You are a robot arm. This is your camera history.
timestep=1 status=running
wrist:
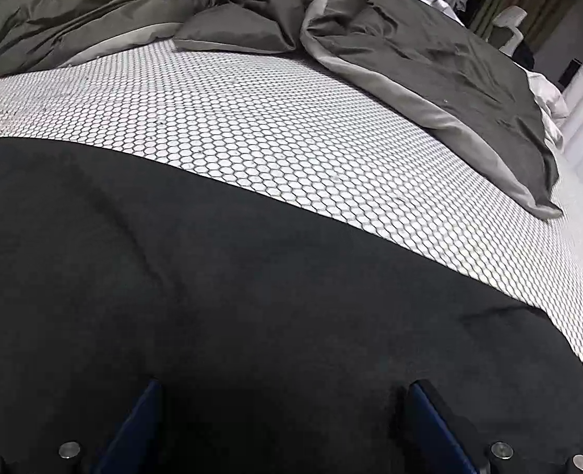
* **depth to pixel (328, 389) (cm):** 12.0
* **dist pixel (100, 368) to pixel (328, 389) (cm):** 9.5
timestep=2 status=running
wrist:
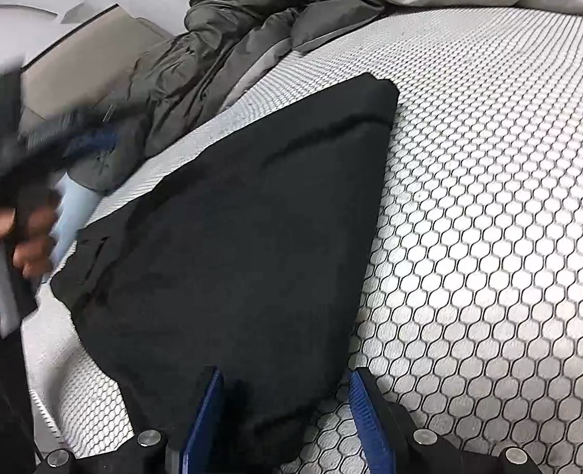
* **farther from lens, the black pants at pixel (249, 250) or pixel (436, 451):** black pants at pixel (249, 250)
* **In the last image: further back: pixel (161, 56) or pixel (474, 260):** pixel (161, 56)
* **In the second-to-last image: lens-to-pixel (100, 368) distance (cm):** 10.4
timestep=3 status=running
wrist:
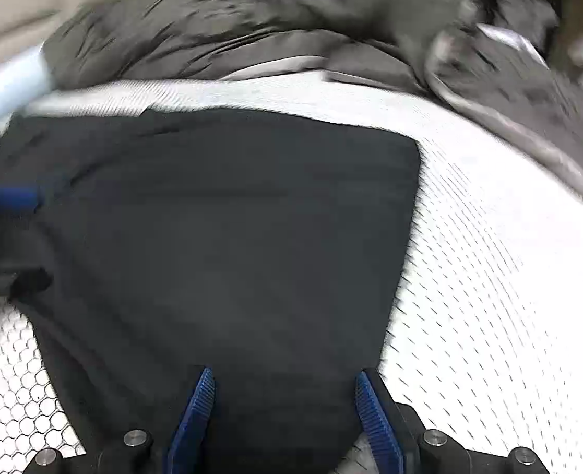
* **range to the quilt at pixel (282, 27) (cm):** 60.9
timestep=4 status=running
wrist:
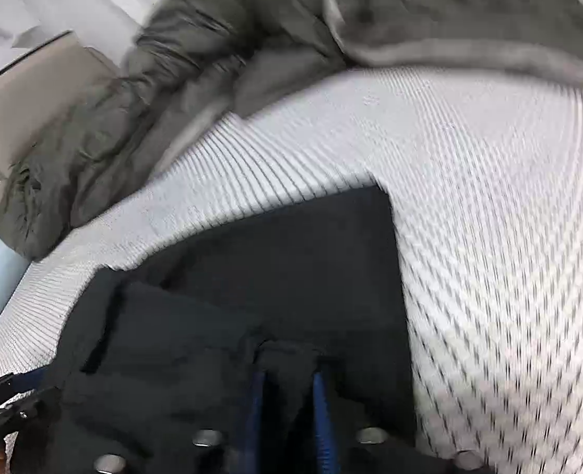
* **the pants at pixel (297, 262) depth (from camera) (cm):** 19.6
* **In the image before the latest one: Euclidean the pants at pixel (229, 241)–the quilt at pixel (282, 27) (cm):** 64.8
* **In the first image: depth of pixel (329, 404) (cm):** 11.5
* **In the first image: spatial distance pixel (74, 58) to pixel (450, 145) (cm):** 65.2
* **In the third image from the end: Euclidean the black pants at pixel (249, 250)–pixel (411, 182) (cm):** 11.9
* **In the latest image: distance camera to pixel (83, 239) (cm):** 51.0
